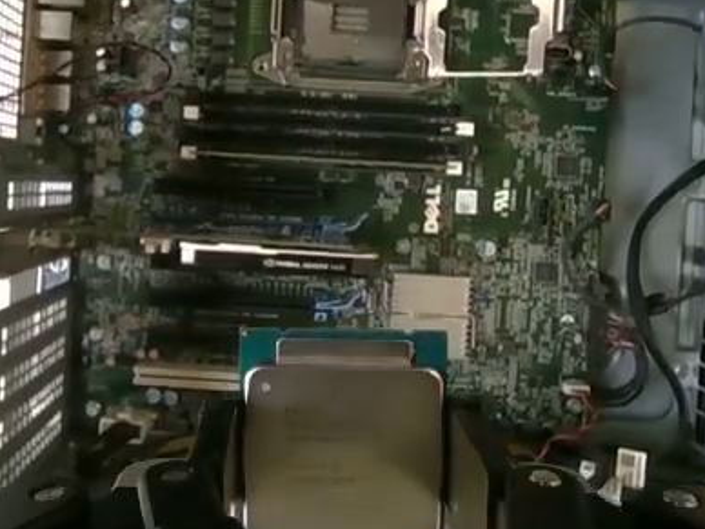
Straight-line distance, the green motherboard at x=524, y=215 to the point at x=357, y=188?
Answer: 3.6 inches
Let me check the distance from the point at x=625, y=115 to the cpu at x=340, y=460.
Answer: 12.8 inches
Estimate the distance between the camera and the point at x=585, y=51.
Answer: 15.5 inches
